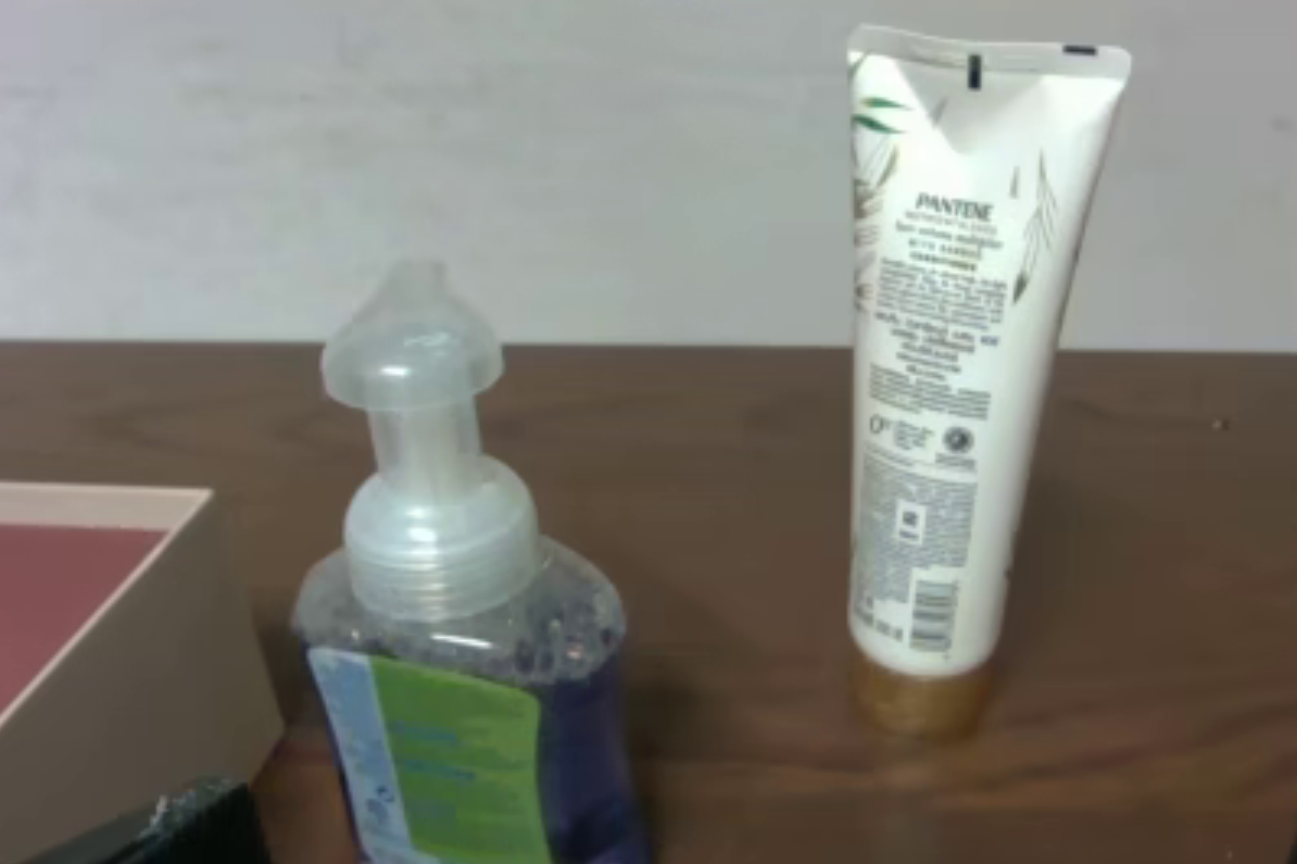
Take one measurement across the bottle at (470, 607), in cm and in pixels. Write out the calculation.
Actual size ≈ 6.7 cm
Endpoints: (308, 654), (596, 571)
Size in pixels = √((596 − 308)² + (654 − 571)²) = 300 px
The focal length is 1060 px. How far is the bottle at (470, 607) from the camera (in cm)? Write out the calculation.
Depth = focal length × actual size ÷ size in pixels = 1060 × 6.7 ÷ 300 = 23.7 cm
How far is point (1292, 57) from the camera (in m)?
0.535
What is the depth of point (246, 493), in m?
0.474
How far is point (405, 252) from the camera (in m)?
0.592
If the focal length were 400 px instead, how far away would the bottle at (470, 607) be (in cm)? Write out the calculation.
Depth = focal length × actual size ÷ size in pixels = 400 × 6.7 ÷ 300 = 8.9 cm
